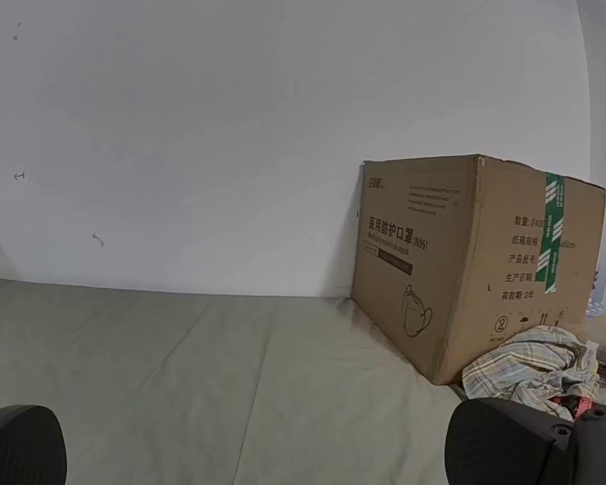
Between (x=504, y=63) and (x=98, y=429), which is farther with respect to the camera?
(x=504, y=63)

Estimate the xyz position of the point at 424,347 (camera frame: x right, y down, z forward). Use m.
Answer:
(0.289, 0.244, 0.760)

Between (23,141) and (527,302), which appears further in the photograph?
(23,141)

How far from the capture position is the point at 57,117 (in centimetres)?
92.7

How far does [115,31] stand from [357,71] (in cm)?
86.6

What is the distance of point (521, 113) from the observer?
1309 mm

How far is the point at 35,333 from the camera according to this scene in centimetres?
65.5

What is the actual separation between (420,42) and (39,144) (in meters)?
1.465

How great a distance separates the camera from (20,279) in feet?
3.256

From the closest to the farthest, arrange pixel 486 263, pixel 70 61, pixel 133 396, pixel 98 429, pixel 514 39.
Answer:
pixel 98 429, pixel 133 396, pixel 486 263, pixel 70 61, pixel 514 39

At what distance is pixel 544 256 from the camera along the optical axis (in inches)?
27.16

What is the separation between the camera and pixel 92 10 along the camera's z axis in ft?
2.866

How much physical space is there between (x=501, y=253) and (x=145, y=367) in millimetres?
779

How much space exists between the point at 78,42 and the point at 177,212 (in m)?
0.726

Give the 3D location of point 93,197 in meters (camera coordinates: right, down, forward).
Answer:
(-0.705, -0.153, 1.013)

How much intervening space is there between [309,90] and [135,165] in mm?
642

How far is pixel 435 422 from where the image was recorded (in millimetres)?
556

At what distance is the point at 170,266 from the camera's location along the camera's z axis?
1.115 metres

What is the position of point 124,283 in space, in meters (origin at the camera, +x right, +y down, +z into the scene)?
(-0.623, 0.147, 1.088)

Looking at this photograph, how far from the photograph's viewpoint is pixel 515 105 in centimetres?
129.3

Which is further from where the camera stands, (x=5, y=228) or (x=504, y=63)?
(x=504, y=63)

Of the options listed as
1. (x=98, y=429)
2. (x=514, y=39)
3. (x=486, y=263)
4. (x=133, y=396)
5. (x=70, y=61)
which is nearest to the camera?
(x=98, y=429)

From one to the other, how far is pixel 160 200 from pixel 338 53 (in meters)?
0.805
